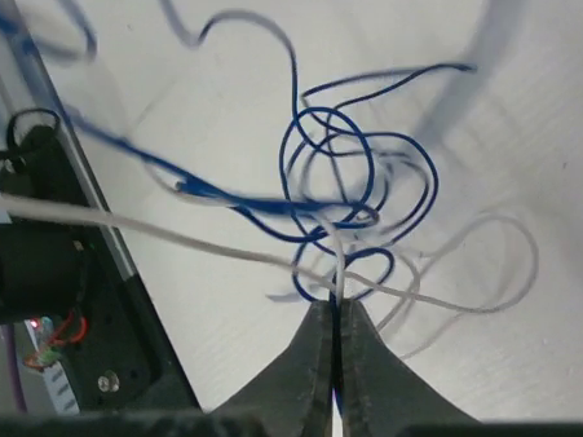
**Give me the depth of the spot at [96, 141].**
37.7 cm

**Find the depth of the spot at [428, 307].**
24.5 cm

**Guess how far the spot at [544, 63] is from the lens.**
21.6 cm

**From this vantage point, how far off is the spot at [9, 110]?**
43.3 cm

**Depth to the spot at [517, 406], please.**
22.2 cm

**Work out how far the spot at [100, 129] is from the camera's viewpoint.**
37.4 cm

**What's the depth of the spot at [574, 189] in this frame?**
21.0 cm

